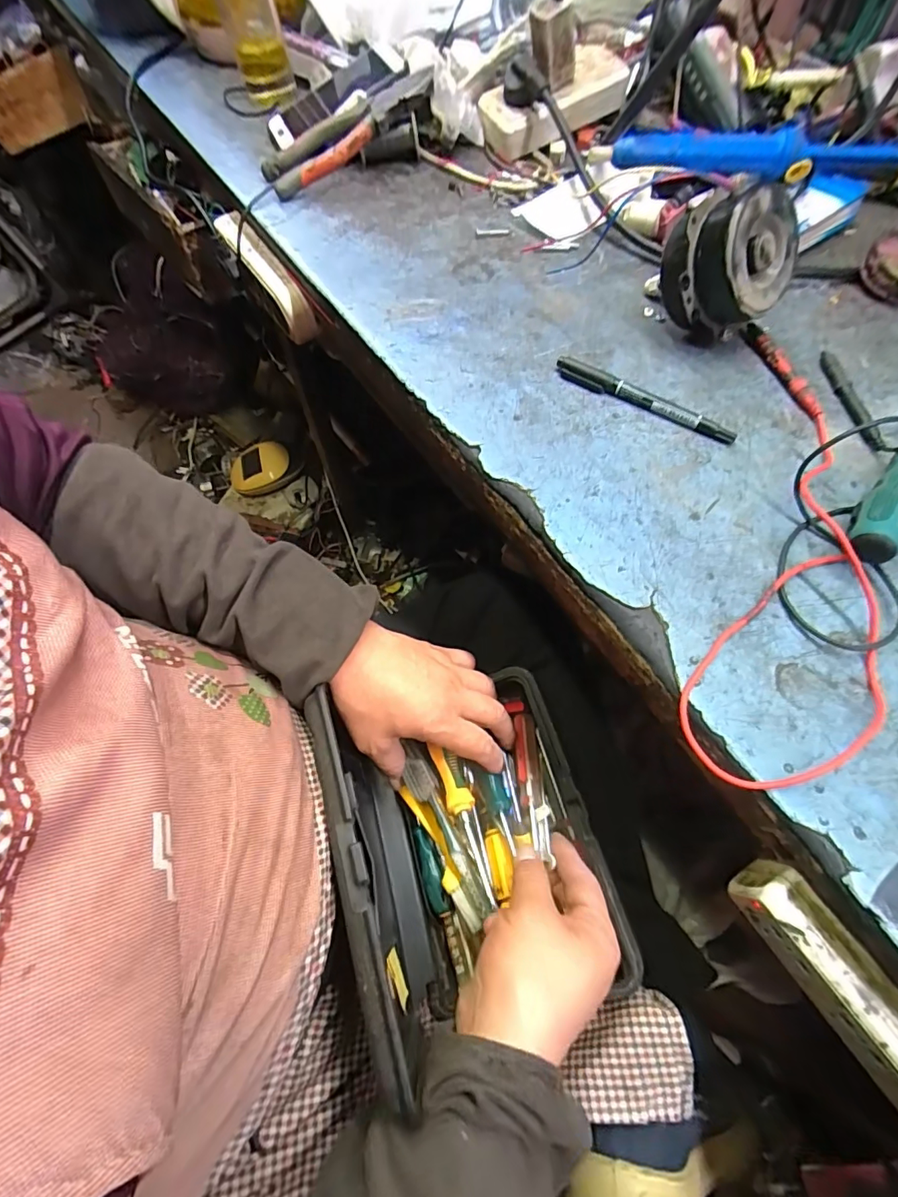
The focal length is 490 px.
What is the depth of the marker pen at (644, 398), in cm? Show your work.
Edges: (556, 364), (736, 439)
True size parallel to the image plane ≈ 14.1 cm
Size in pixels = √((736 − 556)² + (439 − 364)²) = 195 px
Depth = focal length × true size ÷ size in pixels = 490 × 14.1 ÷ 195 = 35.4 cm
